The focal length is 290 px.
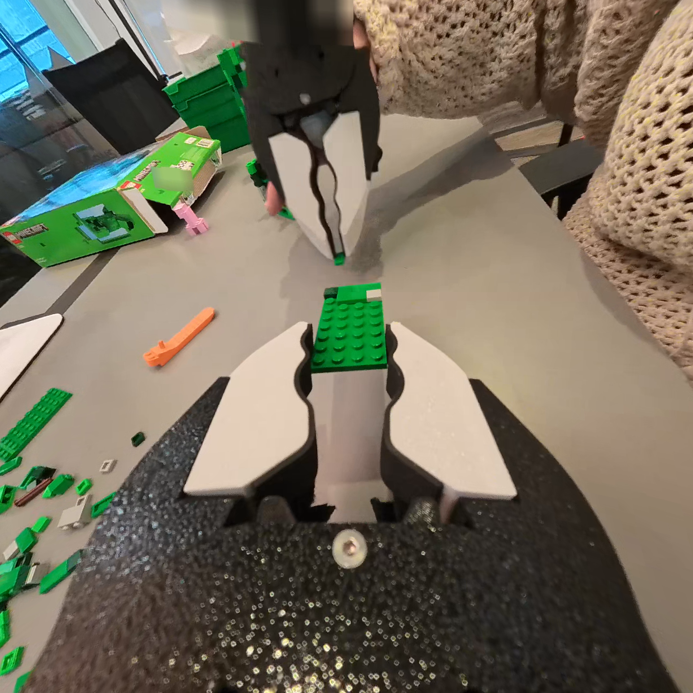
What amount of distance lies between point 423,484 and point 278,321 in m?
0.21

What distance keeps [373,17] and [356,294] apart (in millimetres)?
215

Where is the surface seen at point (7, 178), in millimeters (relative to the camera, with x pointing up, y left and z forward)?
(1599, 3224, 2761)

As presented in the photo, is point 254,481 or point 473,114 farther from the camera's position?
point 473,114

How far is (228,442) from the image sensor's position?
0.237 feet

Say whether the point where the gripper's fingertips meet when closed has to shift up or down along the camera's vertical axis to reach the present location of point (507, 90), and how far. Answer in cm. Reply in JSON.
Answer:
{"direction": "up", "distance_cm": 21.8}

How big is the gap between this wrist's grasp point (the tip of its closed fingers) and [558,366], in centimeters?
11.7

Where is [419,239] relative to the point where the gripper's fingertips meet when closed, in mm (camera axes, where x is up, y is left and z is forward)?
(88, -65, 118)

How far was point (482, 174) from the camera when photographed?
0.30m

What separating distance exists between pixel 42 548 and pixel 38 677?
0.22 meters

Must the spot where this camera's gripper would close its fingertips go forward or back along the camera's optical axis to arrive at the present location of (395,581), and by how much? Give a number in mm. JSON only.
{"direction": "back", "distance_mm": 98}

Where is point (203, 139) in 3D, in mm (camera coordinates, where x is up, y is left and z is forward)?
(378, 262, 531)

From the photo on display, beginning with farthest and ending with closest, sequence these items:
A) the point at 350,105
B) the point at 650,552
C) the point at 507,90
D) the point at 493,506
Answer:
1. the point at 507,90
2. the point at 350,105
3. the point at 650,552
4. the point at 493,506

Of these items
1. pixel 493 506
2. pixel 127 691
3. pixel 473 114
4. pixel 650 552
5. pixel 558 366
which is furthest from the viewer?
pixel 473 114

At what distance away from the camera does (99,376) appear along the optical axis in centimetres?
27.7

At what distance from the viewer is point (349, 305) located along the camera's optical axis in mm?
153

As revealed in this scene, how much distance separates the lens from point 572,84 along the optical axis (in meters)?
0.24

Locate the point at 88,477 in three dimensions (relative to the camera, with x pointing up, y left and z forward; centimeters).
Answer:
(-9.3, 18.3, 20.7)

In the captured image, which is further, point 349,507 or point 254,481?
point 349,507

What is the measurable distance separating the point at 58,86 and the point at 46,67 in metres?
3.59

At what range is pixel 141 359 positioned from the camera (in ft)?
0.90

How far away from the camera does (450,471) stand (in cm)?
6.6

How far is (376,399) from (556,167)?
0.51 m

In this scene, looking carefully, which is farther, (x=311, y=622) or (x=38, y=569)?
(x=38, y=569)

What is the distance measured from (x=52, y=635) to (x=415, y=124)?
1.816 ft

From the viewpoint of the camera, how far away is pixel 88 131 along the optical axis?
122.69 inches

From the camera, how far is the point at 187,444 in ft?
0.23
